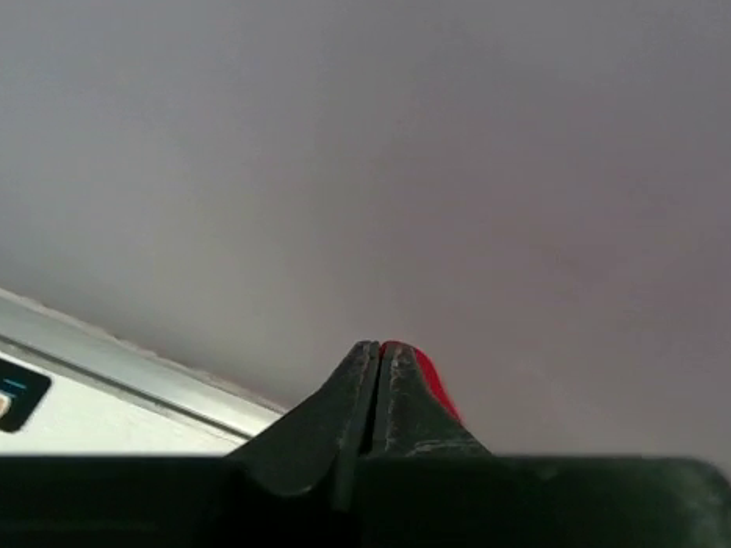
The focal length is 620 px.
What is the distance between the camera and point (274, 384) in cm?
37.4

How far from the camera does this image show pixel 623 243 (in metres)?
0.232

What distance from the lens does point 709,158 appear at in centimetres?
19.8

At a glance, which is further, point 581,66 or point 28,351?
point 28,351

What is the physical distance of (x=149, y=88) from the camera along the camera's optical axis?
0.238 meters

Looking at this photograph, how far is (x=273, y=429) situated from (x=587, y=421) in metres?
0.271

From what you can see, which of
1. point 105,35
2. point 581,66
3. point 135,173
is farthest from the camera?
point 135,173

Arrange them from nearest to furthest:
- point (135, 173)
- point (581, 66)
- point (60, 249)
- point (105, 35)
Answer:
1. point (581, 66)
2. point (105, 35)
3. point (135, 173)
4. point (60, 249)

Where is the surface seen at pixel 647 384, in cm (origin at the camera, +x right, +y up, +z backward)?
(13.7, -5.4, -28.8)

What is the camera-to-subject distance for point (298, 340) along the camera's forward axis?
0.334 metres

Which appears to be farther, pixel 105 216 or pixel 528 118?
pixel 105 216

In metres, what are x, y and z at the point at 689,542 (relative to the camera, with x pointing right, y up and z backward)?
(0.017, -0.014, -0.031)

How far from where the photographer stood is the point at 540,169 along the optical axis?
0.219 m

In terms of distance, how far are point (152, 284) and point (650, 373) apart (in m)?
0.255

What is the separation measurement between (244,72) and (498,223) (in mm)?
110

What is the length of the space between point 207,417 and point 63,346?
9.0 centimetres

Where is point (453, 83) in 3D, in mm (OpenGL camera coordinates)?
(29, 63, -204)

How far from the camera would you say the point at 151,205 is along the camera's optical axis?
0.937ft

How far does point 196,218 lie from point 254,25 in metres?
0.103

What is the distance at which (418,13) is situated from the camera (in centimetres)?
19.1

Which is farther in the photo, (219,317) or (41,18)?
(219,317)

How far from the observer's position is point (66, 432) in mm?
327

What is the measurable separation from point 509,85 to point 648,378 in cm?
16.6
